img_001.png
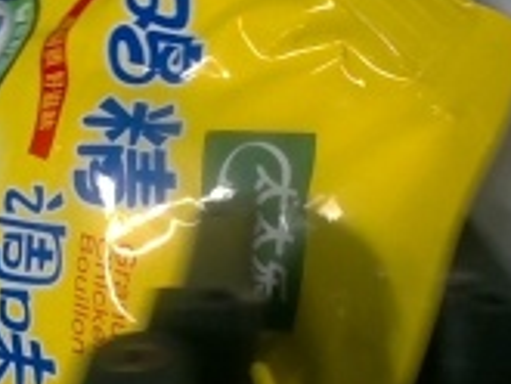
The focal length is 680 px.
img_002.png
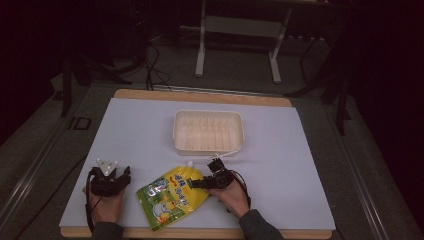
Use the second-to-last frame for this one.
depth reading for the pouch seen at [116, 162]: 0.113 meters
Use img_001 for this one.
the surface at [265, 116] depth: 0.102 meters
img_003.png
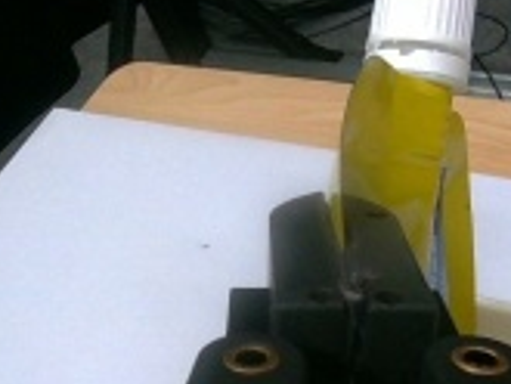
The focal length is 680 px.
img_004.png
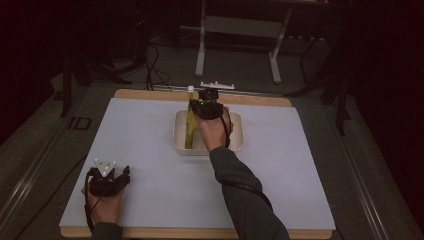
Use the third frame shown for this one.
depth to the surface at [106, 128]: 0.474 meters
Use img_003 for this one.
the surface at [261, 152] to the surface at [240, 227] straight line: 0.057 meters
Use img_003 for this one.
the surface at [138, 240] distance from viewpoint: 0.394 meters
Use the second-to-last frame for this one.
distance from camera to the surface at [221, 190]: 0.401 meters
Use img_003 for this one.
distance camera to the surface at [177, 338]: 0.340 meters
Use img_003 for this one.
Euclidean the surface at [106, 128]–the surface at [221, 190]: 0.119 meters
